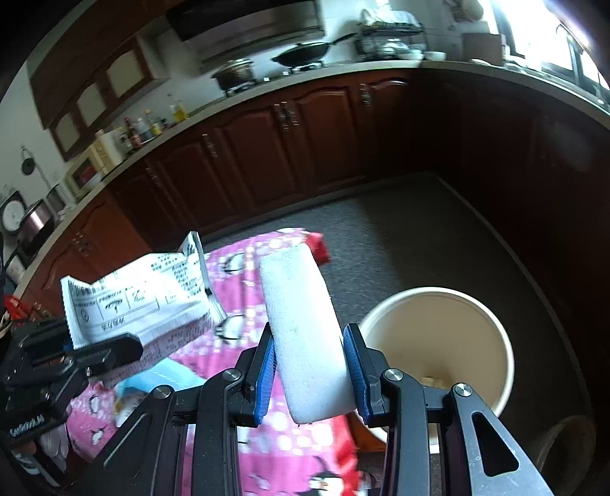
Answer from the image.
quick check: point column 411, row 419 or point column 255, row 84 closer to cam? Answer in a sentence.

That's point column 411, row 419.

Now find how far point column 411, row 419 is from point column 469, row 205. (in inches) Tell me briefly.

Approximately 52.0 inches.

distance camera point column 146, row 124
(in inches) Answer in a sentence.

It's about 42.9 inches away.

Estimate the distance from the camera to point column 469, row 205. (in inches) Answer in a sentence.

Point column 469, row 205 sits about 39.5 inches away.

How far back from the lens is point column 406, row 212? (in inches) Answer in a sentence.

Point column 406, row 212 sits about 46.0 inches away.

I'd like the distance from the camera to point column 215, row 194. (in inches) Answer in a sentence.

It's 49.2 inches away.

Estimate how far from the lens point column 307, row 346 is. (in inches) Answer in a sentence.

I'd say 3.9 inches.

